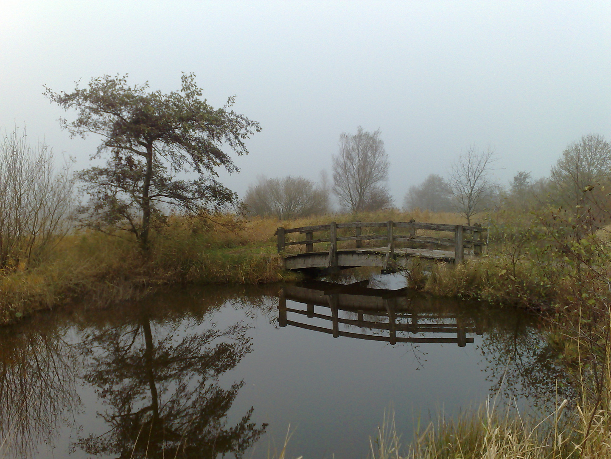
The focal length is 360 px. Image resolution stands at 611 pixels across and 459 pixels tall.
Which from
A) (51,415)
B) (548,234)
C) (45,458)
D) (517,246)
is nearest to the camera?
(45,458)

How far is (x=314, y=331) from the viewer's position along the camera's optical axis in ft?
25.5

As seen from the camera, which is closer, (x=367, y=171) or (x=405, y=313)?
(x=405, y=313)

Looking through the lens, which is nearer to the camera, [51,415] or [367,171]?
[51,415]

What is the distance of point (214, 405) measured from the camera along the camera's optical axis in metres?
4.75

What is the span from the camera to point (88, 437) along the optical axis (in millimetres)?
4148

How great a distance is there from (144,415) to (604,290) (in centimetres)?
571

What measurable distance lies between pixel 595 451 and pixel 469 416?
1602mm

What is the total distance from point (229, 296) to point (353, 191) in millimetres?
19995

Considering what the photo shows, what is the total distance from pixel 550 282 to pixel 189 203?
9941 mm

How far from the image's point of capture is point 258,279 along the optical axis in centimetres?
1175

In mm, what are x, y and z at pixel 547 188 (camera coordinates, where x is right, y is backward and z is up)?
(12363, -18375, 2109)

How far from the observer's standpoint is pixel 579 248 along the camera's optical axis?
14.7ft

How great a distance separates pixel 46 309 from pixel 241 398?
6516 millimetres

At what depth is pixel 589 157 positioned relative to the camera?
16.5 m

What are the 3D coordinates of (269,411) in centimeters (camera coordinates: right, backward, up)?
(-46, -462, -232)

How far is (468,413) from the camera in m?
3.92

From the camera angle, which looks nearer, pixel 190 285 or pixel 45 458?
pixel 45 458

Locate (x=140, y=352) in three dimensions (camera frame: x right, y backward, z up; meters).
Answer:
(-3.03, -6.60, -2.24)

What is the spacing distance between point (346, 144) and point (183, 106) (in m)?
19.9

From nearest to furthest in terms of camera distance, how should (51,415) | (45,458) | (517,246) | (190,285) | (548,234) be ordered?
1. (45,458)
2. (51,415)
3. (548,234)
4. (517,246)
5. (190,285)

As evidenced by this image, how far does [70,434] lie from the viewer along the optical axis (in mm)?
4234

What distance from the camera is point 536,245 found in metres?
6.96
